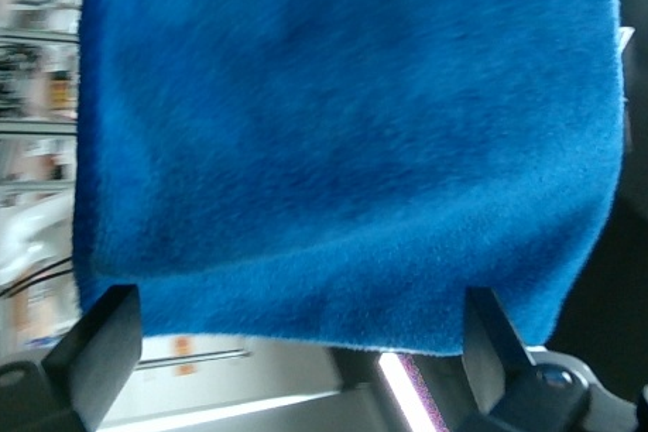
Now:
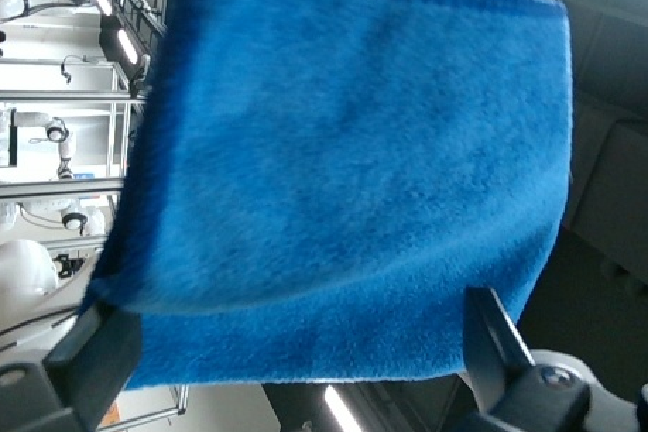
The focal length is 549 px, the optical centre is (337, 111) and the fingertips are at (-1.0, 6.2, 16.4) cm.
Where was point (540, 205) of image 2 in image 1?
[577, 171]
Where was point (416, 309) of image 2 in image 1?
[438, 282]
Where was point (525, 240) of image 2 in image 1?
[570, 214]
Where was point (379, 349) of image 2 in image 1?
[393, 321]
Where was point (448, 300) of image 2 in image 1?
[476, 275]
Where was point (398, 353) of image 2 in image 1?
[416, 327]
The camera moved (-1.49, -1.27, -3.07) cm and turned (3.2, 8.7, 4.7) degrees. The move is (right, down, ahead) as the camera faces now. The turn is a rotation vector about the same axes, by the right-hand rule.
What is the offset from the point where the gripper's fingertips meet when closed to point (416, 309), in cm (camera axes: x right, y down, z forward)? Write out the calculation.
Match in image 1: (438, 282)
Lens distortion: small
Corrected for the turn = (438, 282) rotated by (-3.2, -8.7, -4.7) degrees = (370, 307)
Shift in x = 370 − 416 = -46 px
Pixels from centre = 370 − 337 = 33 px
Depth = (focal length × move right − pixels from centre × move ahead) ÷ shift = (549 × (-1.49) − 33 × (-3.07)) ÷ (-46) = (-818.01 − (-101.31)) ÷ (-46) = -716.7 ÷ (-46) = 15.6 cm
Right of the camera = (x − centre x) × depth ÷ focal length = (416 − 337) × 15.6 ÷ 549 = 2.2 cm
Down from the camera = (y − centre y) × depth ÷ focal length = (309 − 111) × 15.6 ÷ 549 = 5.6 cm
Offset = (right, down, depth) − fingertips = (2.2, 5.6, 15.6) − (-1.0, 6.2, 16.4) = (3.2, -0.6, -0.8) cm
Between the fingers? maybe
